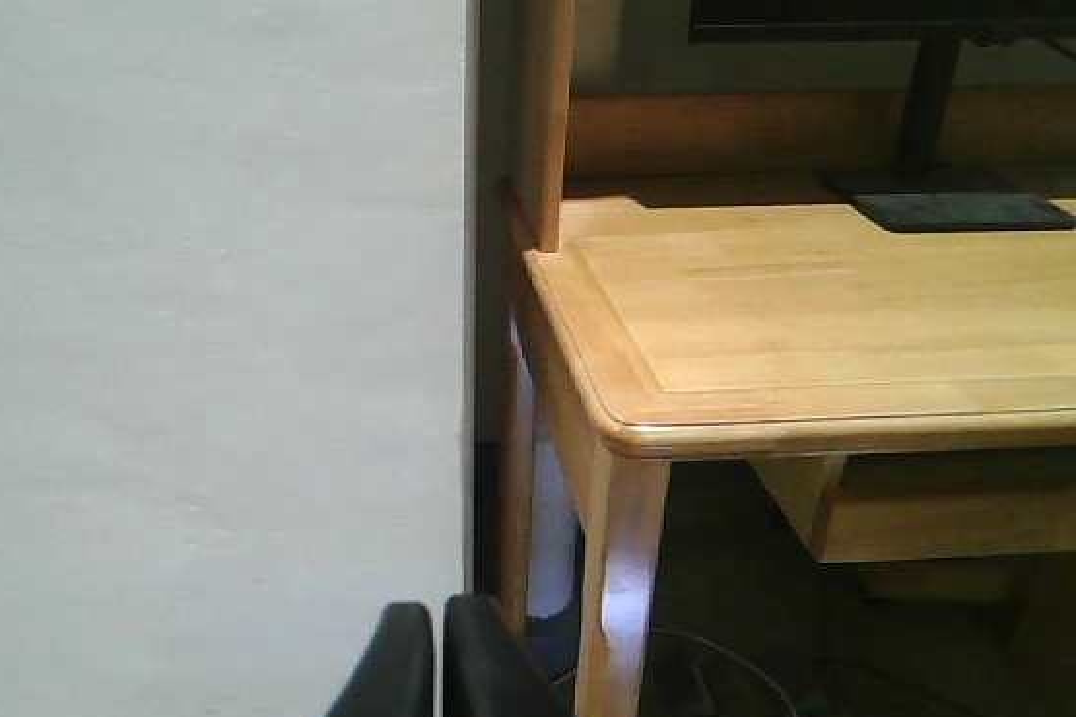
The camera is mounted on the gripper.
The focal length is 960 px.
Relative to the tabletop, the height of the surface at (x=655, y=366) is 0 cm.
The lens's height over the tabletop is 29 cm.
